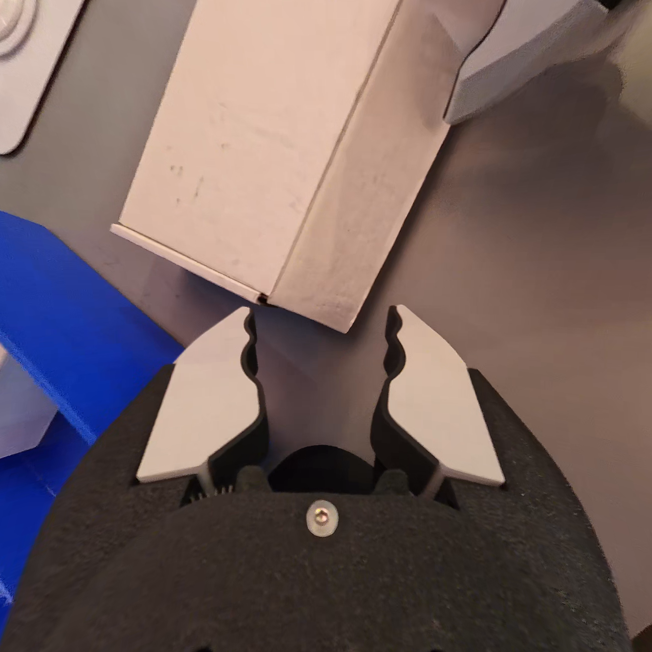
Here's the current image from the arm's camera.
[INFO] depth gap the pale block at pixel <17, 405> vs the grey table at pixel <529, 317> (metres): 0.055
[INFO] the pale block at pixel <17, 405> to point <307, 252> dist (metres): 0.251
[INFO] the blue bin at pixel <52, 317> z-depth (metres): 0.135
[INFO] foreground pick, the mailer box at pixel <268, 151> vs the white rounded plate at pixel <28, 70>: mailer box
